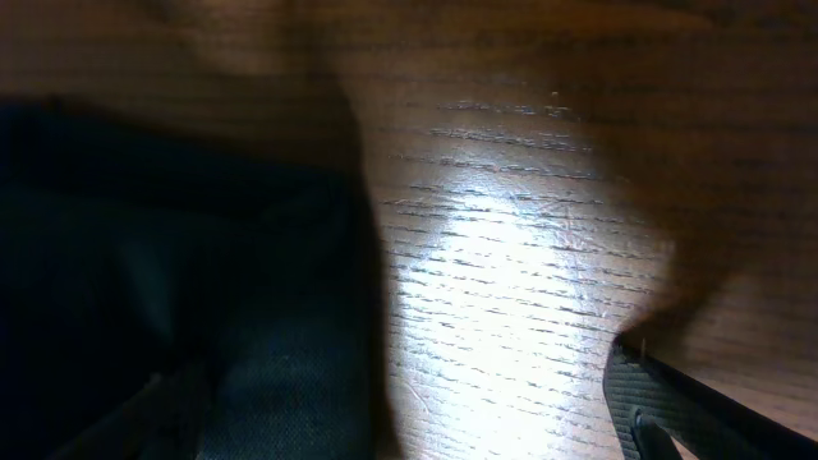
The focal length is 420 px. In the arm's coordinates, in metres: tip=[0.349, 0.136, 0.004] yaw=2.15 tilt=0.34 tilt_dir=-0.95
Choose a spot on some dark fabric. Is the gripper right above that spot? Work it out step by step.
Dark fabric: pixel (177, 247)
Where the gripper would land: (427, 331)
Offset right in the image ≈ -0.055 m
Offset up in the image ≈ 0.027 m
Image right, in the arm's axes = (cos(yaw), sin(yaw)) = (cos(2.15), sin(2.15)) = (-0.547, 0.837)
Image up, in the arm's axes = (-sin(yaw), cos(yaw)) = (-0.837, -0.547)
Move = offset right * image right + offset up * image up = -0.055 * (-0.547, 0.837) + 0.027 * (-0.837, -0.547) = (0.007, -0.061) m
New position = tip + move = (0.349, 0.136) + (0.007, -0.061) = (0.356, 0.075) m
Length of the move = sqrt(0.007^2 + (-0.061)^2) = 0.061 m
Lined up (within 0.02 m)? 0.061 >= 0.02, so no
